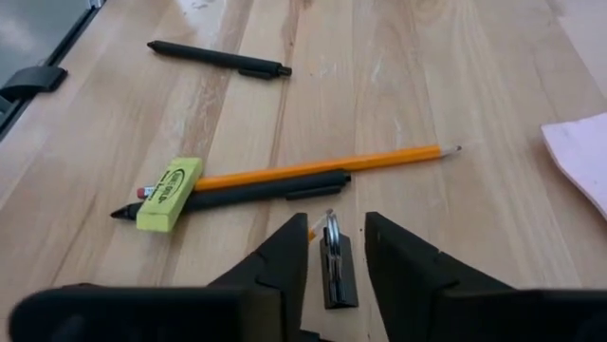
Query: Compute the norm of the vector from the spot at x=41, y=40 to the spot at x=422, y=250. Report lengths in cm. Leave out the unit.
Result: 42.0
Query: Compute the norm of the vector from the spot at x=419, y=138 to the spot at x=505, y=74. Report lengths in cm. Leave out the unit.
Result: 7.5
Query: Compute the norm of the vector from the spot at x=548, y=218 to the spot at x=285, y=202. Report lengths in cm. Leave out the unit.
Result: 12.7
